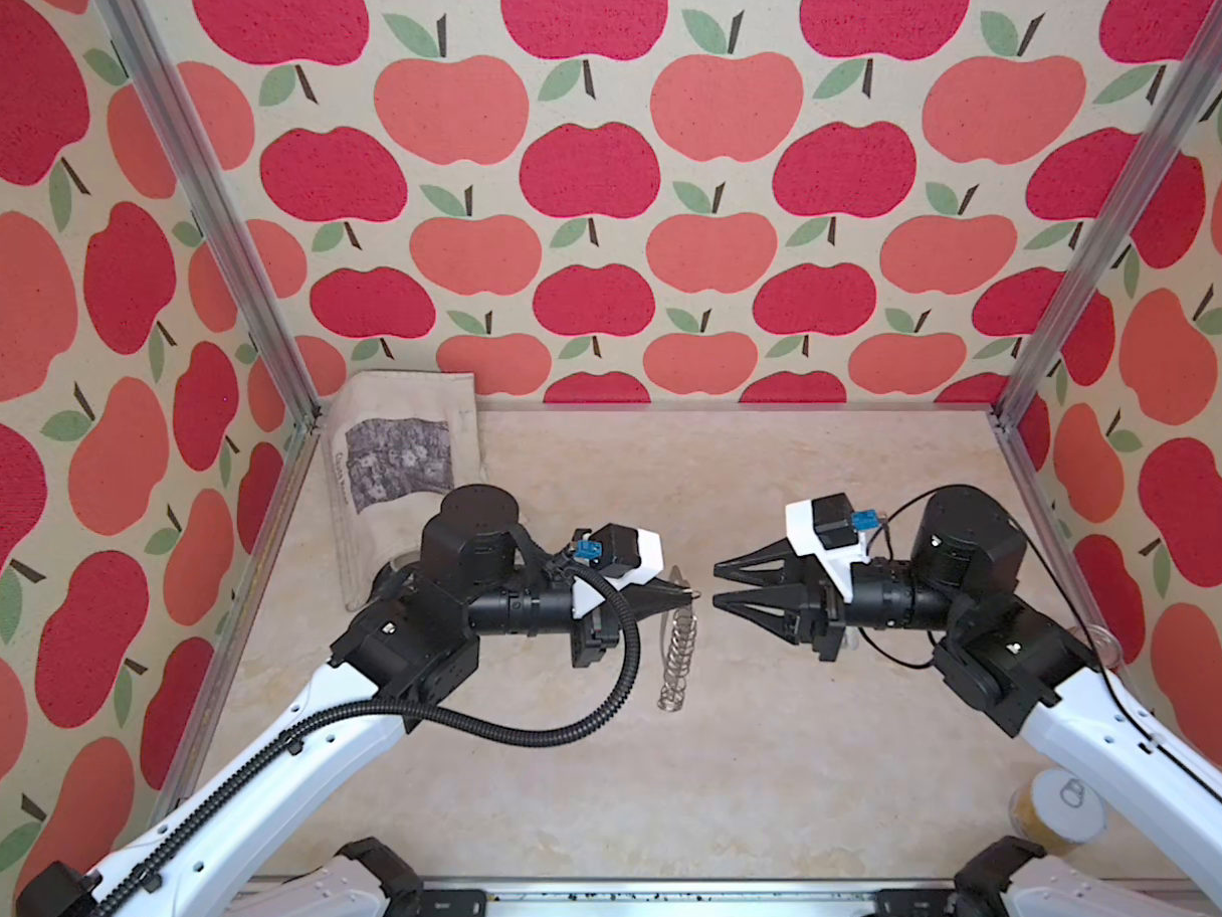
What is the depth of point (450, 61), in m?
0.882
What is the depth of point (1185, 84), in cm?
85.3
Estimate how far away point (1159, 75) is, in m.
0.874
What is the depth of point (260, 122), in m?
0.927
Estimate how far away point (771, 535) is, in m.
1.081
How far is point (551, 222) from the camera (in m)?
1.036
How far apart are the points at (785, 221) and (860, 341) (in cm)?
26.0
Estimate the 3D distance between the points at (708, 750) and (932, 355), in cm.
73.8
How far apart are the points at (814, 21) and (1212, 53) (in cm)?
44.1
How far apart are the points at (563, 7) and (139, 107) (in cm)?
51.4
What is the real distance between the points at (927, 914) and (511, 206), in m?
0.975
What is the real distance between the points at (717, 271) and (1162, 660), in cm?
77.3
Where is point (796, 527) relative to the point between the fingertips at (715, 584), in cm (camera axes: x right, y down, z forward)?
4.8, -5.5, -8.8
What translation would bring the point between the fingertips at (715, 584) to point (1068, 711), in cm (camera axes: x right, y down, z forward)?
22.0, 6.5, -13.4
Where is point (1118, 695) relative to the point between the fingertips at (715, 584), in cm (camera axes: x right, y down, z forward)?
25.8, 5.6, -12.8
